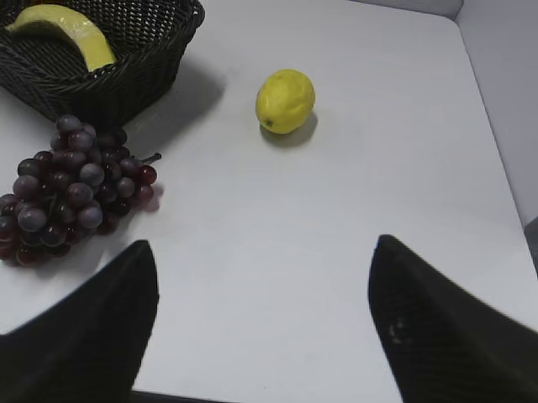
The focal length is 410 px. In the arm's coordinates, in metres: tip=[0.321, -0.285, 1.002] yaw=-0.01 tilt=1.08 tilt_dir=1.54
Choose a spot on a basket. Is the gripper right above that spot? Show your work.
Basket: pixel (160, 52)
Spot straight below the gripper: below the image
Error right in the image ≈ -0.088 m
Error up in the image ≈ 0.278 m
Image right, in the arm's axes = (cos(yaw), sin(yaw)) = (cos(-0.01), sin(-0.01)) = (1.000, -0.010)
Image up, in the arm's axes = (-sin(yaw), cos(yaw)) = (0.010, 1.000)
Move = error right × image right + error up × image up = -0.088 × (1.000, -0.010) + 0.278 × (0.010, 1.000) = (-0.085, 0.279) m
Target = tip + move = (0.321, -0.285) + (-0.085, 0.279) = (0.236, -0.006) m
Distance to move = √((-0.085)² + 0.279²) = 0.292 m
Lined up (within 0.02 m)? 0.292 ≥ 0.02, so no
